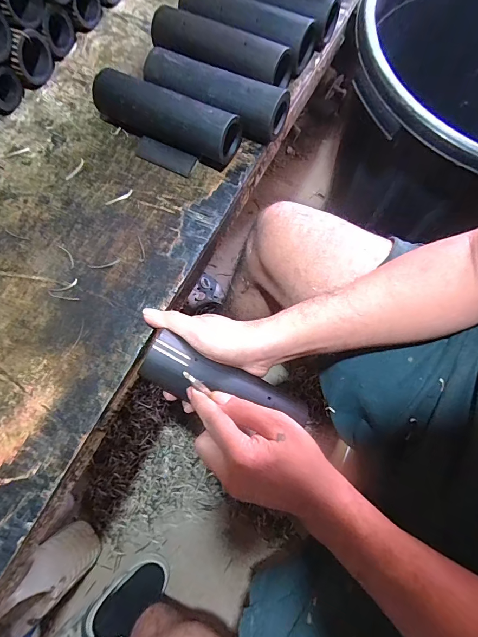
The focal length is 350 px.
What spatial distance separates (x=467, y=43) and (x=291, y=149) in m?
0.46

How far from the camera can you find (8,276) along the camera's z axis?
1.273ft

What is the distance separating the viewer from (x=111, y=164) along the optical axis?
0.43m

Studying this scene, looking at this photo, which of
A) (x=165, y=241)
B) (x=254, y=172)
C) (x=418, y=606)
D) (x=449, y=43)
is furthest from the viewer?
(x=449, y=43)

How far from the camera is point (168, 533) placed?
77.8cm

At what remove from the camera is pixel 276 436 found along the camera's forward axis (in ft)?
0.96

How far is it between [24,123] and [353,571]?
0.62 m

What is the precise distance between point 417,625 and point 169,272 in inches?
14.61

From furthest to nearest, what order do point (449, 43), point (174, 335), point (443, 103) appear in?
1. point (443, 103)
2. point (449, 43)
3. point (174, 335)

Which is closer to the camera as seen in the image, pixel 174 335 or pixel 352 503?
pixel 352 503

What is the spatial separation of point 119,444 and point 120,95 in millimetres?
693

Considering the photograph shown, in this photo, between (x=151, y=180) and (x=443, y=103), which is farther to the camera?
(x=443, y=103)

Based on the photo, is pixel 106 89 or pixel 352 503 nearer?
pixel 352 503

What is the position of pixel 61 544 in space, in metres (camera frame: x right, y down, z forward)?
(-0.337, 0.430, 0.657)

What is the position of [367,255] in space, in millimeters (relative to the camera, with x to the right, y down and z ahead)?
(150, -74, 404)

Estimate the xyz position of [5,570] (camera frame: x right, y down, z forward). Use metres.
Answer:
(-0.207, 0.223, 0.306)

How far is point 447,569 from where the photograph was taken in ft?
0.88

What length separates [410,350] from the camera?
0.38 metres

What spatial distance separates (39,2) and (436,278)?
575 mm

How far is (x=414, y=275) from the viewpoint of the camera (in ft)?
1.09

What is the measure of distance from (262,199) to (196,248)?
676 millimetres

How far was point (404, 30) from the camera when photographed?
65.9 cm

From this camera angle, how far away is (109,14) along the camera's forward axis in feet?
1.70
